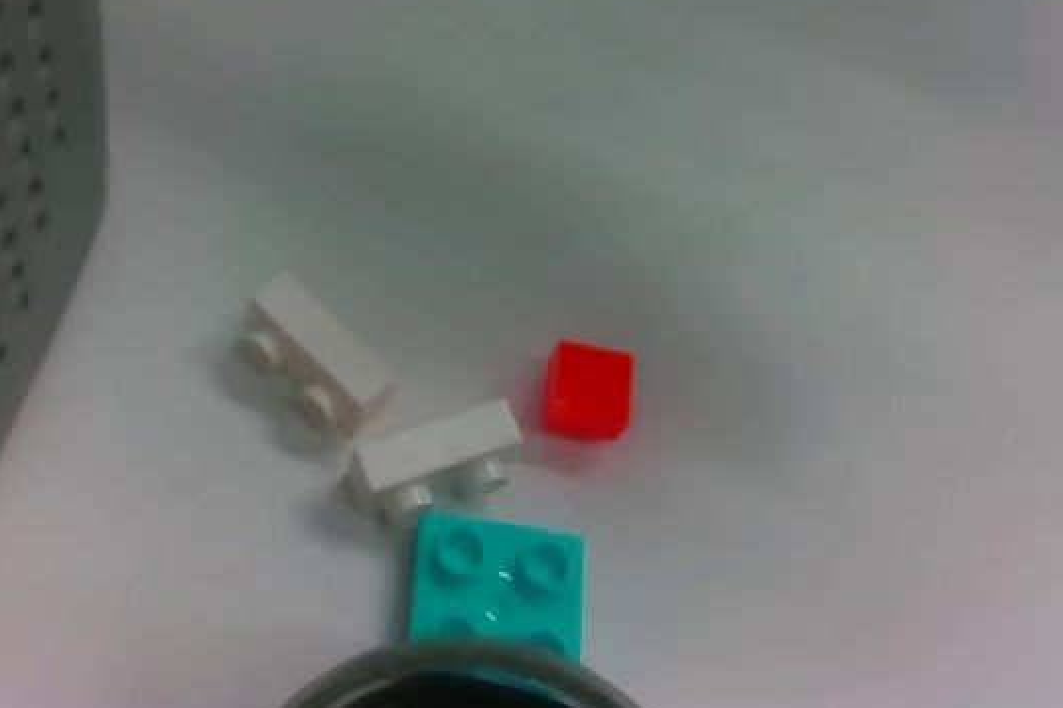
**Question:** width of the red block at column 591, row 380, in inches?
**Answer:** about 0.7in

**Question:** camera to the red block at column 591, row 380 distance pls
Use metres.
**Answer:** about 0.246m

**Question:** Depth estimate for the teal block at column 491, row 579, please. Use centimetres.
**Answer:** about 22.5cm

